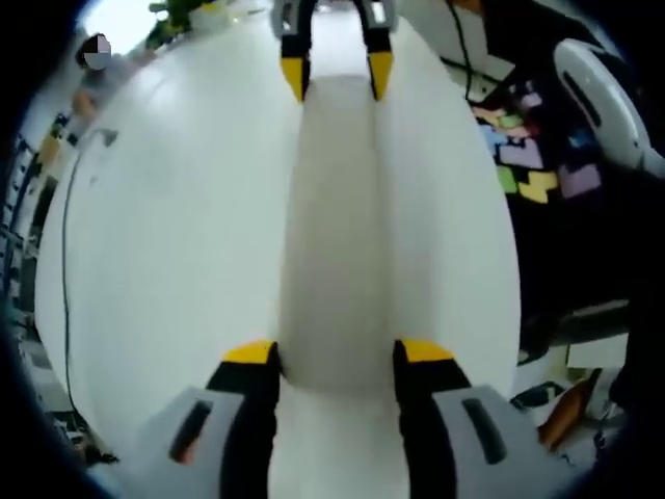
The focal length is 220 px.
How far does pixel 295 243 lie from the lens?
11.2 cm

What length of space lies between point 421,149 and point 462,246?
9.0 centimetres

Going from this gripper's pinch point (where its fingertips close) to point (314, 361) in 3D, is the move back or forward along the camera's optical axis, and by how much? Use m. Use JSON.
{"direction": "back", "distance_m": 0.031}

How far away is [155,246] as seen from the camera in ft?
0.456

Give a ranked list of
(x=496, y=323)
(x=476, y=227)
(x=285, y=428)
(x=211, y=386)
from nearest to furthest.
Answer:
1. (x=211, y=386)
2. (x=285, y=428)
3. (x=496, y=323)
4. (x=476, y=227)

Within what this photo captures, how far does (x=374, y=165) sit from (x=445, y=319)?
108mm

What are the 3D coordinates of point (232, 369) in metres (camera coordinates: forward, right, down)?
(0.072, -0.044, 0.051)

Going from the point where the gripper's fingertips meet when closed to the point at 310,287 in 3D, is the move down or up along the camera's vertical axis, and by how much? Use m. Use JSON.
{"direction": "up", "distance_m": 0.031}

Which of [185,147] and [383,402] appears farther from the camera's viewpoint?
[185,147]

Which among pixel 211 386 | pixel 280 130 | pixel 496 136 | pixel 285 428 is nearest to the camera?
pixel 211 386

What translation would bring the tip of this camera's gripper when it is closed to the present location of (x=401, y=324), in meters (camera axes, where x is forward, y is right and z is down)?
(0.000, 0.042, -0.002)

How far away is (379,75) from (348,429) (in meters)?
0.261

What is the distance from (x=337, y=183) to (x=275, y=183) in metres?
0.058

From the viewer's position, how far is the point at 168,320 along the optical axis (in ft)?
0.400

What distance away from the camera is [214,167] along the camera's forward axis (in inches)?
6.32

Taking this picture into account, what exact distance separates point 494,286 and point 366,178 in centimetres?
12.3

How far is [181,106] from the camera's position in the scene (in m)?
0.200

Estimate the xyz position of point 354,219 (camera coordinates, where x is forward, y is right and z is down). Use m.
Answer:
(0.114, 0.009, -0.014)

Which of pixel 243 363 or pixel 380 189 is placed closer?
pixel 243 363

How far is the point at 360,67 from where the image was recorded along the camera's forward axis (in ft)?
0.685

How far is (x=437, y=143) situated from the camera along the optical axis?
6.59 inches

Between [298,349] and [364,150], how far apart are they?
0.120 meters

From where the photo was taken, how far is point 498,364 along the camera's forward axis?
11.3 centimetres

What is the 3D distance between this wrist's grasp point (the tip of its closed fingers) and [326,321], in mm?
30

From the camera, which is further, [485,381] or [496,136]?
[496,136]

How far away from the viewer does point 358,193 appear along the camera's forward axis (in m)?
0.119

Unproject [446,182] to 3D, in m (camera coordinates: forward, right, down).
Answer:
(0.155, 0.088, -0.052)
